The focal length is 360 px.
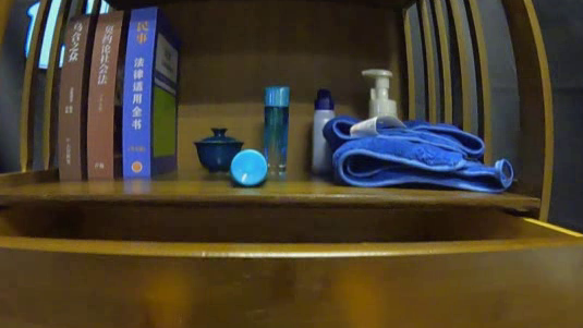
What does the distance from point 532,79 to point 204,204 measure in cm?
32.4

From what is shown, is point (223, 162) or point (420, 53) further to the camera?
point (420, 53)

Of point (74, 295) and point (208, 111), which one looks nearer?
point (74, 295)

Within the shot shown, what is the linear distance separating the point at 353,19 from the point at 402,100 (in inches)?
7.74

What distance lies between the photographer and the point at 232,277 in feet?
0.42

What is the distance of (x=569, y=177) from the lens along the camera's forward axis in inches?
25.72

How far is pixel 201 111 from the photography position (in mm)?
589

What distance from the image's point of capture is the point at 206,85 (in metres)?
0.59

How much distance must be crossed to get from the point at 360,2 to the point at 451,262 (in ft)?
2.02

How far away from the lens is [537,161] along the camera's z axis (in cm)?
27.8

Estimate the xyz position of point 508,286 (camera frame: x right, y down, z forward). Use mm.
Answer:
(109, 63, 143)

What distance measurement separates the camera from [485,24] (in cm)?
87.4

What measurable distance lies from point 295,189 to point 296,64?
0.38 m

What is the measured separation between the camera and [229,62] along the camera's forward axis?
0.59 metres

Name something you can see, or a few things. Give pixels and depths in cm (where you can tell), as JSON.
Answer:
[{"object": "wooden drawer", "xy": [251, 308], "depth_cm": 13.1}, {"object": "small dark blue lidded cup", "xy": [218, 149], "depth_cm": 48.6}, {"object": "pump dispenser", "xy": [379, 95], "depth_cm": 53.0}, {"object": "tall clear blue bottle", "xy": [277, 131]}, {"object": "dark cap", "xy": [323, 100], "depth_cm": 51.3}, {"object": "folded blue towel", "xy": [420, 156], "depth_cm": 31.3}]

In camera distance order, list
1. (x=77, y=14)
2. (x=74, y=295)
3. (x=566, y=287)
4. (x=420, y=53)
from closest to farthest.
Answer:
(x=74, y=295)
(x=566, y=287)
(x=77, y=14)
(x=420, y=53)

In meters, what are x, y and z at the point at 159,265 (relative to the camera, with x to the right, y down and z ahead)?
(-0.051, 0.044, 0.126)

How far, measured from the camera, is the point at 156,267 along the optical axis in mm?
126
